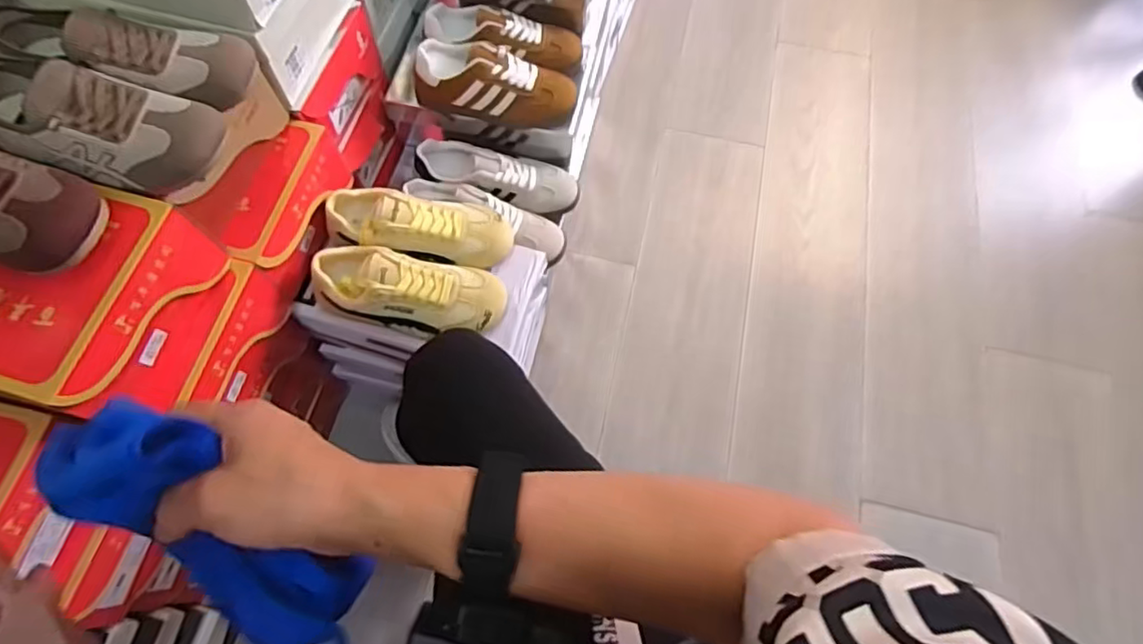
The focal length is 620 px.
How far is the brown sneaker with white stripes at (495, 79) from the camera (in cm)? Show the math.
Edges: (413, 67), (576, 102)
Real size ≈ 22.6 cm
Apparent size = √((576 − 413)² + (102 − 67)²) = 167 px
Distance from the camera = focal length × real size ÷ apparent size = 620 × 22.6 ÷ 167 = 83.9 cm
